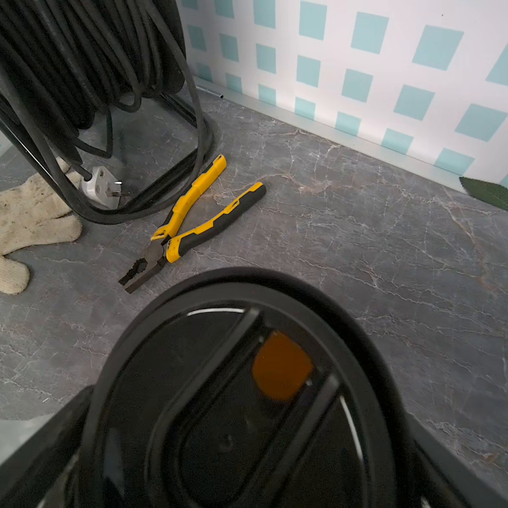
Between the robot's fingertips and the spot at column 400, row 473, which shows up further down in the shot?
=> the spot at column 400, row 473
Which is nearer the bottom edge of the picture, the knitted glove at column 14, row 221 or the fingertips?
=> the fingertips
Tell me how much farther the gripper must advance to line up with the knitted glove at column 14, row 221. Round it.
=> 26 centimetres
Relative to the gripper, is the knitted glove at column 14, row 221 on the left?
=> yes
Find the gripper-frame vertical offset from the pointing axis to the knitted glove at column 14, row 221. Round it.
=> 4 centimetres down
